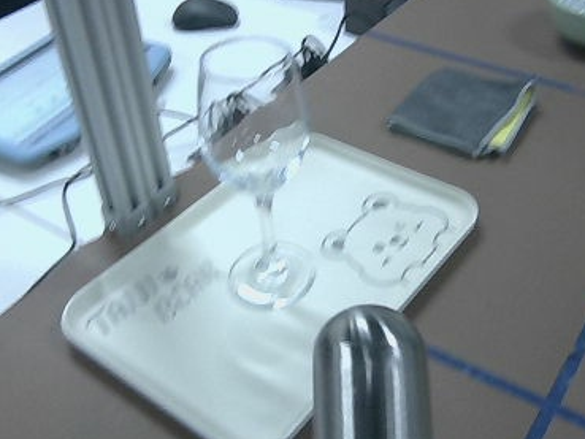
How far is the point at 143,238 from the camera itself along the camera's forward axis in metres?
0.68

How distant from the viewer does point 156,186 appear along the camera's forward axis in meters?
0.68

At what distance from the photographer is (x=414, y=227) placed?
65.2 cm

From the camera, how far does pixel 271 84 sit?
1.623 ft

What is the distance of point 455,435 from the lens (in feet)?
1.62

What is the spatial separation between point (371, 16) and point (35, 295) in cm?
63.4

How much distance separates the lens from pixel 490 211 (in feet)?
2.18

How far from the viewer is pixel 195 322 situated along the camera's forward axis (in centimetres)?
59.3

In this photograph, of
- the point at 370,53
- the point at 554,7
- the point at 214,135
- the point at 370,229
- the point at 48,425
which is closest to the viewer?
the point at 214,135

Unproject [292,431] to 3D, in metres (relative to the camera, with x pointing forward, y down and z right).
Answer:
(0.503, 0.143, 0.000)

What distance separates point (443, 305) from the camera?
0.58m

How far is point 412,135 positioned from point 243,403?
351 mm

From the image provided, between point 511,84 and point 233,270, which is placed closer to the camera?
point 233,270

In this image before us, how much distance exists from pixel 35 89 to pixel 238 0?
0.39m

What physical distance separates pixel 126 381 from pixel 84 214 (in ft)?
0.84

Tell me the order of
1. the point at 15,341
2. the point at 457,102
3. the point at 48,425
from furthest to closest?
the point at 457,102, the point at 15,341, the point at 48,425

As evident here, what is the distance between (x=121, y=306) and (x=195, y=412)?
132 mm

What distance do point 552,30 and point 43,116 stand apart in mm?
641

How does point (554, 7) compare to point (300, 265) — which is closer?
point (300, 265)

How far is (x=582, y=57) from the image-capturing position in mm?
859

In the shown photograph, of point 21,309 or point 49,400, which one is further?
point 21,309

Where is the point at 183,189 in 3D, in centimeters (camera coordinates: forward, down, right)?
(72.3, -3.0, -10.6)

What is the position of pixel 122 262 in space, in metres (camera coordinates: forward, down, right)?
(0.655, 0.037, -0.148)
